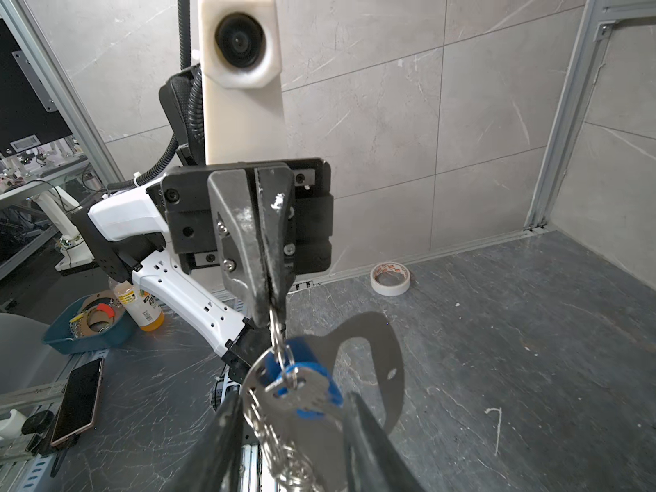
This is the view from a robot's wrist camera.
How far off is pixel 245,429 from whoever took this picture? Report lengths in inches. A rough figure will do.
Approximately 18 inches.
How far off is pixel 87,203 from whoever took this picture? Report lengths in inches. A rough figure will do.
Approximately 15 inches.
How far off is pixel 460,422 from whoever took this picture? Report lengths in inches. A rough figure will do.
Approximately 18 inches.
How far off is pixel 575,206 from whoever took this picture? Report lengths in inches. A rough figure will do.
Approximately 30 inches.
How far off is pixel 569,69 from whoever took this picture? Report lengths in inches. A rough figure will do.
Approximately 26 inches.
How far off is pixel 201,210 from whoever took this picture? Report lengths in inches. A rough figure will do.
Approximately 6 inches.
